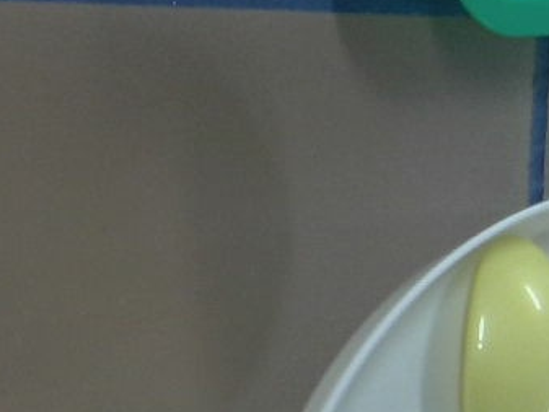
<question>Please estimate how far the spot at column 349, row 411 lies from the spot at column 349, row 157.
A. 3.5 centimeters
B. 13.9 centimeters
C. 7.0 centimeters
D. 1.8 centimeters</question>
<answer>B</answer>
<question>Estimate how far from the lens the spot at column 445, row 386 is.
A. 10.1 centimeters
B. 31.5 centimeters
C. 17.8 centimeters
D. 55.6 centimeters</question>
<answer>C</answer>
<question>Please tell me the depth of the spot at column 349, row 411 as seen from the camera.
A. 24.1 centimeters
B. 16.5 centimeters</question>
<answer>B</answer>
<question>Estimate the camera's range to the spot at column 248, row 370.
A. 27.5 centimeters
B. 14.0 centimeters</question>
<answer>A</answer>
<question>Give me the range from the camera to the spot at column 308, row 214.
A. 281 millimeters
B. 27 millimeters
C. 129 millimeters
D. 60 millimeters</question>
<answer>A</answer>
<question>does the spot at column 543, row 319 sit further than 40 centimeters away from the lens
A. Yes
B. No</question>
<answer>B</answer>
